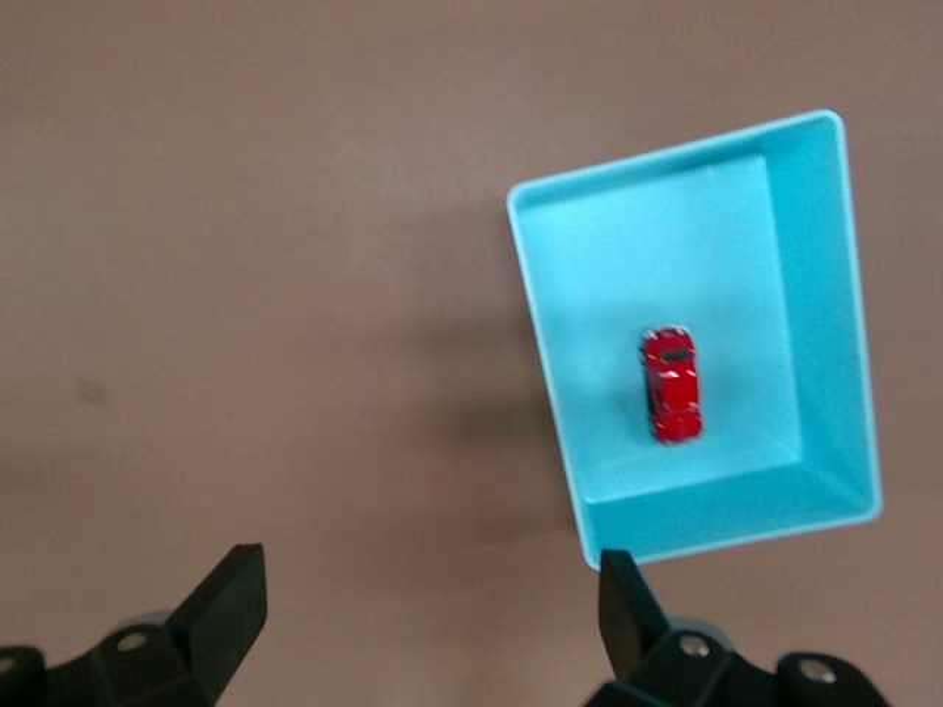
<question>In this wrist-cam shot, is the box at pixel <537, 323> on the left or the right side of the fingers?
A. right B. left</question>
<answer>A</answer>
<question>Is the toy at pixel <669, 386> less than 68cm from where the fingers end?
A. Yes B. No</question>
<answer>A</answer>
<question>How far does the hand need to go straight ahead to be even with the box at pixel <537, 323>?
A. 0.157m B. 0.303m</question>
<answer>B</answer>
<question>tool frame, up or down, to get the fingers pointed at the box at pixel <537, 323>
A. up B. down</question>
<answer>A</answer>
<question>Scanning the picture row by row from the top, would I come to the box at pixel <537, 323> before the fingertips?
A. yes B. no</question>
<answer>A</answer>
